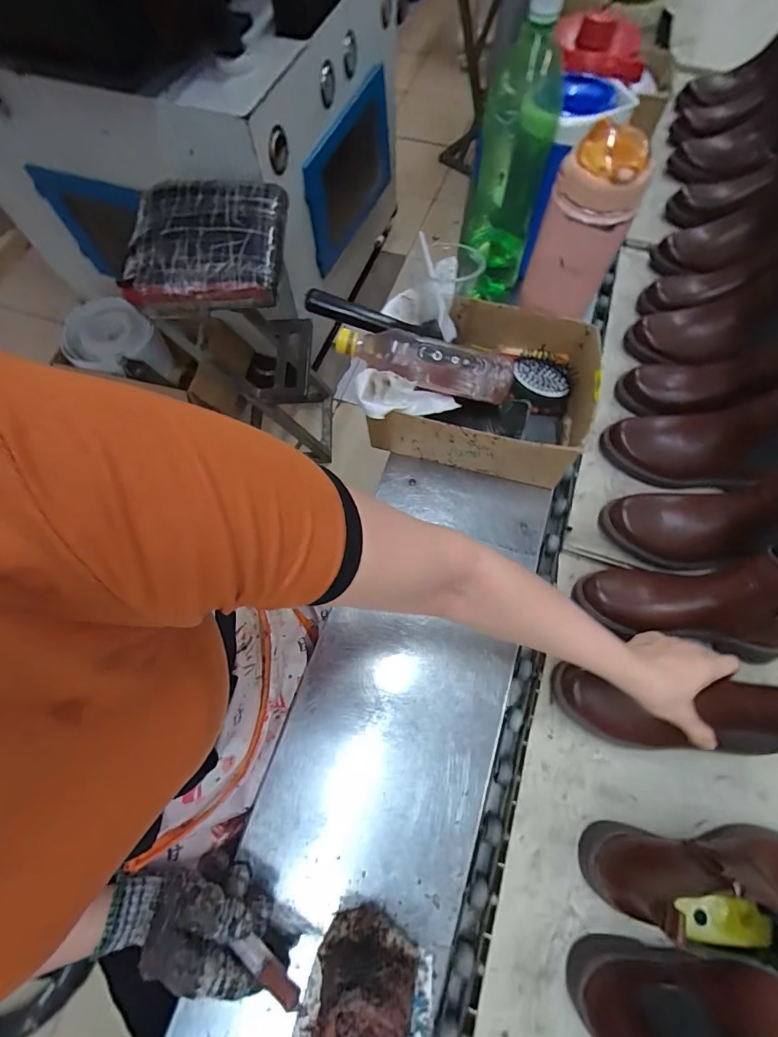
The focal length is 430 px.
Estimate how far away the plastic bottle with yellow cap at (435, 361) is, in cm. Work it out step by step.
Edge pixels: (333, 341), (511, 384)
Actual size ≈ 22.7 cm
Size in the image = √((511 - 333)² + (384 - 341)²) = 183 px
Depth = focal length · actual size / size in the image = 430 · 22.7 / 183 = 53.3 cm
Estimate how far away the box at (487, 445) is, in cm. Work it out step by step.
Edge pixels: (365, 419), (569, 466)
Actual size ≈ 28.5 cm
Size in the image = √((569 - 365)² + (466 - 419)²) = 209 px
Depth = focal length · actual size / size in the image = 430 · 28.5 / 209 = 58.6 cm
